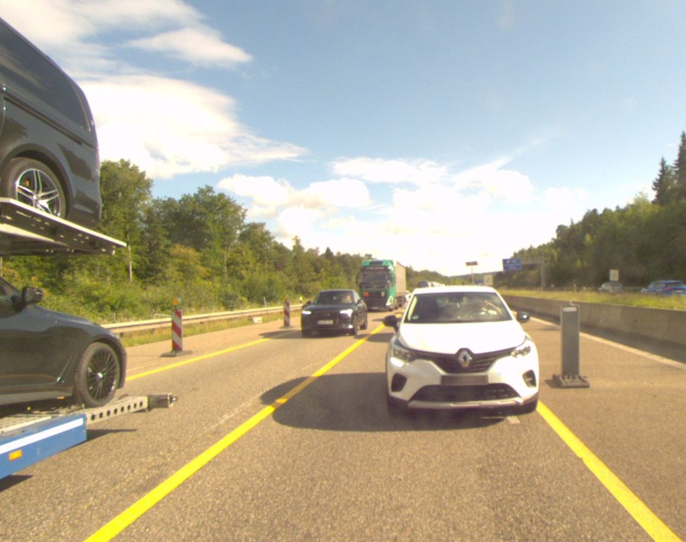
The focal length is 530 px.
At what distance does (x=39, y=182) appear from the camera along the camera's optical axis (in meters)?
5.33

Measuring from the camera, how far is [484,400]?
558 cm

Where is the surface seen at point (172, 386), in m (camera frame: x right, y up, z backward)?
(-3.00, -2.16, -10.46)

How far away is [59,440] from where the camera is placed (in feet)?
15.7

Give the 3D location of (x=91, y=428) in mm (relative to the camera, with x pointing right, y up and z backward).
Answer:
(-2313, -1522, -5508)

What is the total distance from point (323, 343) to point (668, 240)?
5580cm

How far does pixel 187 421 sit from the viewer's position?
7.51 meters

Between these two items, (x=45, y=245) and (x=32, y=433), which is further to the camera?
(x=32, y=433)

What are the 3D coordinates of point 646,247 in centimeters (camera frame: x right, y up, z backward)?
(3876, 299, -6255)

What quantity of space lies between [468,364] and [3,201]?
14.5 ft

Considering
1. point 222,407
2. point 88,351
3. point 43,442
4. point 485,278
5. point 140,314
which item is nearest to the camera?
point 43,442

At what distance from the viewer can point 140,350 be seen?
1767 cm

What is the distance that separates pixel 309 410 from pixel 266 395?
1.57 meters

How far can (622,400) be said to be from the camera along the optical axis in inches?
276

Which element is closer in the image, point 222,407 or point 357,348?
point 222,407

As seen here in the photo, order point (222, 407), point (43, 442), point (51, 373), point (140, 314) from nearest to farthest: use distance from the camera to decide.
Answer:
point (43, 442)
point (51, 373)
point (222, 407)
point (140, 314)

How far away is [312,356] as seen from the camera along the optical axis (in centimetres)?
1392

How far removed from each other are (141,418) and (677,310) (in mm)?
12424

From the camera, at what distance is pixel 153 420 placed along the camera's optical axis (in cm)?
634

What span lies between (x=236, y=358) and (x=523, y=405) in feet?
32.4

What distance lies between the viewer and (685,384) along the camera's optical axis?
7.72 m

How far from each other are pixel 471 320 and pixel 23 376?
17.8 feet
